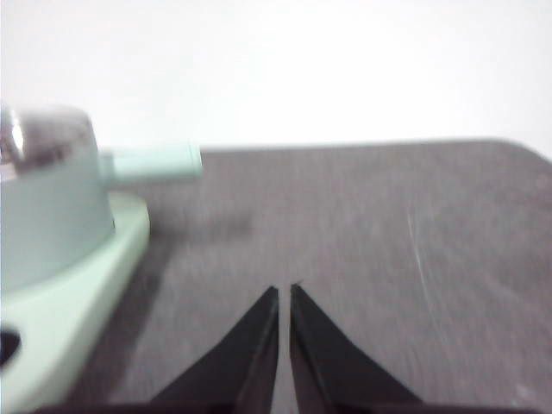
What's the left-right separation from the fingertips to the steamer at pixel x=43, y=208? [inches] -> Best guess: 6.5 in left.
Is the steamer at pixel x=43, y=208 still farther away than 8 in along the line the tool tip is pointing? Return a boolean. -> false
